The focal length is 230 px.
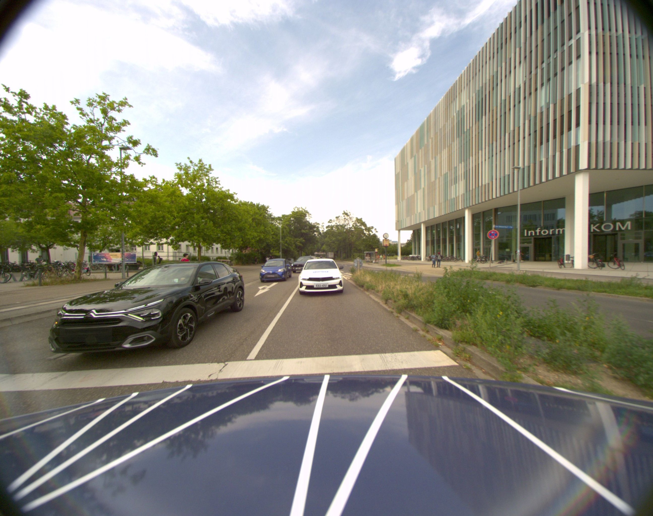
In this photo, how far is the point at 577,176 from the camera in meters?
19.3

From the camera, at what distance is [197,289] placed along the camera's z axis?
15.1 feet

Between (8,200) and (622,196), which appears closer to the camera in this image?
(8,200)

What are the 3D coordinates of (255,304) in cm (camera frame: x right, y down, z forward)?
(-266, 161, 843)

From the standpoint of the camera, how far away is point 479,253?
114 feet

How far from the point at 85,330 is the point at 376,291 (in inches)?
304

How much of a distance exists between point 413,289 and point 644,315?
5986 mm

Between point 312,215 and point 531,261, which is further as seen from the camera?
point 312,215

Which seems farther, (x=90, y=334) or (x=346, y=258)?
(x=346, y=258)

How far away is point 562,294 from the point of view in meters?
9.64

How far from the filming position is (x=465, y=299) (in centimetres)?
477

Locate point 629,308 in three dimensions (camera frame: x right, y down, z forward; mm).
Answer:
(9248, 1463, 7023)

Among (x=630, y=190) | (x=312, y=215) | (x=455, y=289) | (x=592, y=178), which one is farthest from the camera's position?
(x=312, y=215)

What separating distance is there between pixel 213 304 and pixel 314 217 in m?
60.4

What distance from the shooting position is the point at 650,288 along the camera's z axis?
876cm

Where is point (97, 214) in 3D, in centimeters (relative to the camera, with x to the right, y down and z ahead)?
(-1214, -246, 1210)

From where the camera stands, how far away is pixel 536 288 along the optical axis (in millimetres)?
10910

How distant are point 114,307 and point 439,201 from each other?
44.4 meters

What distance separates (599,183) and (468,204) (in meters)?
12.0

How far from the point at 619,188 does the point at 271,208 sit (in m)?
56.3

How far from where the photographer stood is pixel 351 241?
75656mm

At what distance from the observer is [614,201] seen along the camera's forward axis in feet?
102

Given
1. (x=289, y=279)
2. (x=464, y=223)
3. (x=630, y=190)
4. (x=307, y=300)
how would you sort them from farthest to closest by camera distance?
(x=464, y=223)
(x=630, y=190)
(x=289, y=279)
(x=307, y=300)
